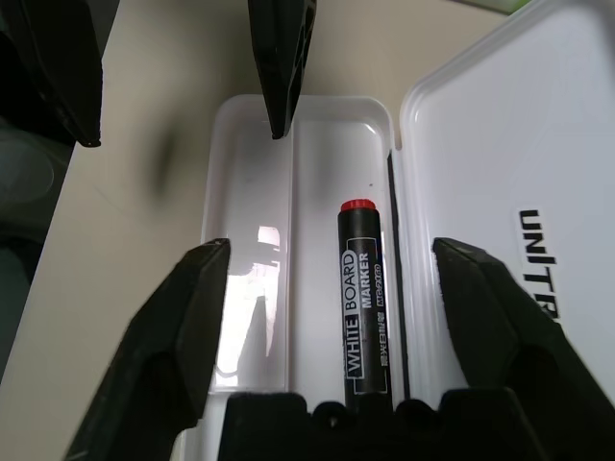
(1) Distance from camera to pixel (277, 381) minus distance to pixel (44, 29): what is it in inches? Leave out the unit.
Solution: 1.3
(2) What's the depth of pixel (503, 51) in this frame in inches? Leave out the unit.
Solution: 5.8
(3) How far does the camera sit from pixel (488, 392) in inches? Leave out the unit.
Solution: 2.4
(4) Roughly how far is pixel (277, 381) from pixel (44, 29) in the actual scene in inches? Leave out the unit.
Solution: 5.8
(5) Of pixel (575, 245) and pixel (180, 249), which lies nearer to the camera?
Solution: pixel (575, 245)
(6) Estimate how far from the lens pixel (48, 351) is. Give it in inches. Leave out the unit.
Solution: 6.3
